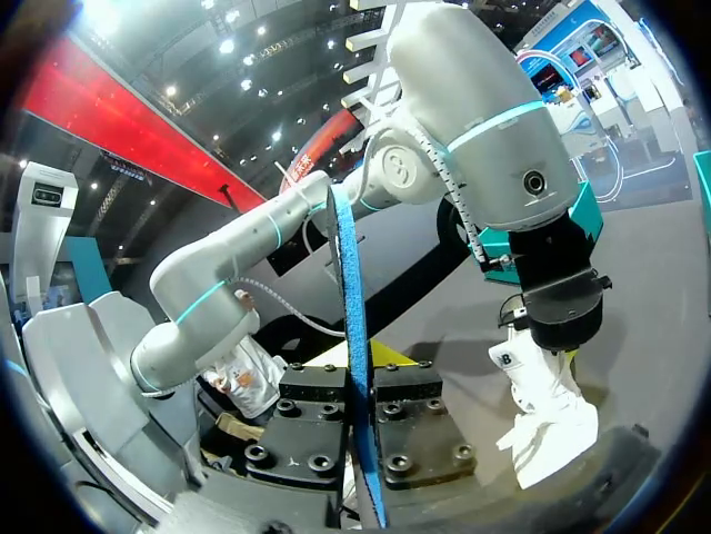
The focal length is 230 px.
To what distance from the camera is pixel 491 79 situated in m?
0.101

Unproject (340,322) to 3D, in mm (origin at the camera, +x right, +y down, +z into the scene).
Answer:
(-234, 773, 2691)

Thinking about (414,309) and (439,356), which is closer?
(439,356)

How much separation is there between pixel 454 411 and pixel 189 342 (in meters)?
0.493

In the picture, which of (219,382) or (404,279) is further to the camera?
(404,279)

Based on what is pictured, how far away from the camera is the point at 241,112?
161.94 inches

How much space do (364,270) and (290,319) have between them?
103.9 cm

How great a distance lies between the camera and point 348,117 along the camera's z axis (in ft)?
18.926

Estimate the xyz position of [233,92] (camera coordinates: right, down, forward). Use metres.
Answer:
(-2.636, -3.399, 3.506)

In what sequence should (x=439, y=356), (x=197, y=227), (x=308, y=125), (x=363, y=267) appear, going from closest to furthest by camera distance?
(x=439, y=356)
(x=363, y=267)
(x=197, y=227)
(x=308, y=125)

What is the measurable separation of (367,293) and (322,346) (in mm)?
806

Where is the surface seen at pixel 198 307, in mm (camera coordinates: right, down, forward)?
(-247, 78, 291)

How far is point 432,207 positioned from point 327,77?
4574mm

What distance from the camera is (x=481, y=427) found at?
0.944 feet

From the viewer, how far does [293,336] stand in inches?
102.64

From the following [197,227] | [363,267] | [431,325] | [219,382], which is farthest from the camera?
[197,227]

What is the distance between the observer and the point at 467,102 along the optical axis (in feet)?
0.383

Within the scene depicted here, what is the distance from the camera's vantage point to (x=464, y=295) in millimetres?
752

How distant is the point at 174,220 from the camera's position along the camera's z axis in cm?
480.9

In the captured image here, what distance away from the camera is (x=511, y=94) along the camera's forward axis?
100 millimetres

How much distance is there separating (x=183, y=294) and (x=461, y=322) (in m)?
0.684

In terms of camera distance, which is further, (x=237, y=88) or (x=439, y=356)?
(x=237, y=88)

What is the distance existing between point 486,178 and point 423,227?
268.6 cm
